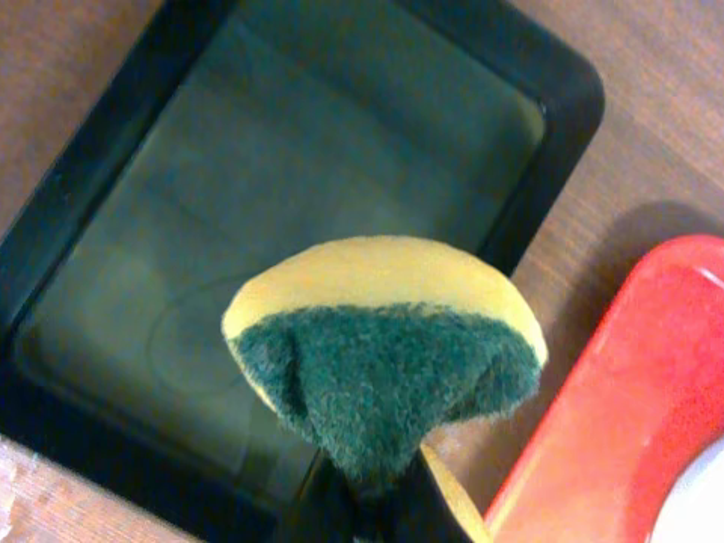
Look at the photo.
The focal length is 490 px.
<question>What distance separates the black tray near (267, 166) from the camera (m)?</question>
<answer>0.249</answer>
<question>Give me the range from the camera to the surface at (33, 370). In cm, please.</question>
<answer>23.4</answer>
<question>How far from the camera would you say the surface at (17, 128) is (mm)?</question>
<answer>239</answer>
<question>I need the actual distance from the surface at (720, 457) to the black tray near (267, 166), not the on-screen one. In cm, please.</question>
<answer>30.0</answer>
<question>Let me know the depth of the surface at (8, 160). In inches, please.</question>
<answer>9.4</answer>
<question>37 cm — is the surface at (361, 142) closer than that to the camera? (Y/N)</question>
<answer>Y</answer>
